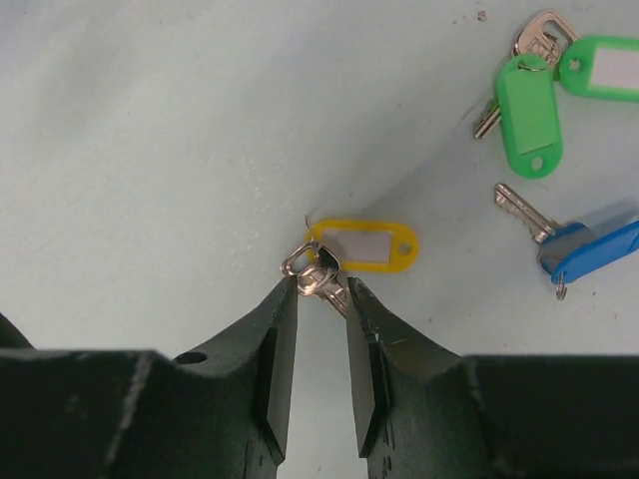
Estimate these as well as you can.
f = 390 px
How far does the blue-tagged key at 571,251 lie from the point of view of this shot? 156 millimetres from the camera.
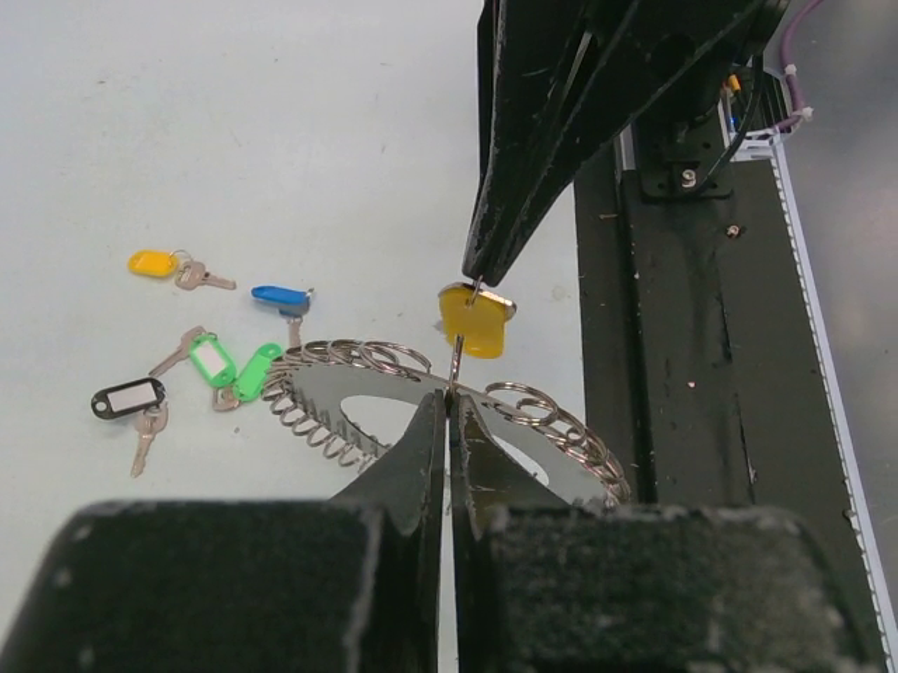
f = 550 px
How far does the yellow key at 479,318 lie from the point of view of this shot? 165 millimetres from the camera.
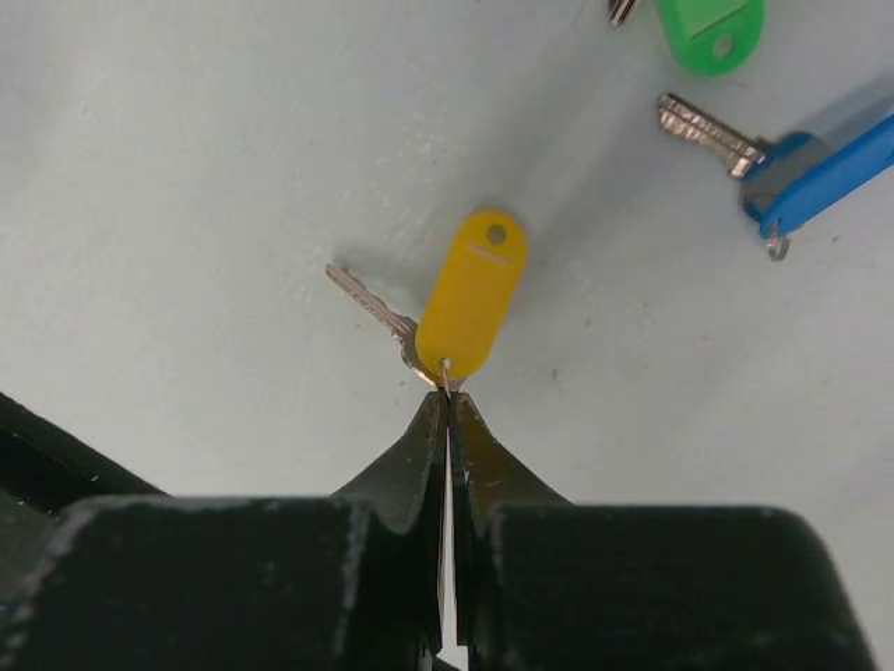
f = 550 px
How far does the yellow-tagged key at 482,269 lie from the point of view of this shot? 150 millimetres from the camera.
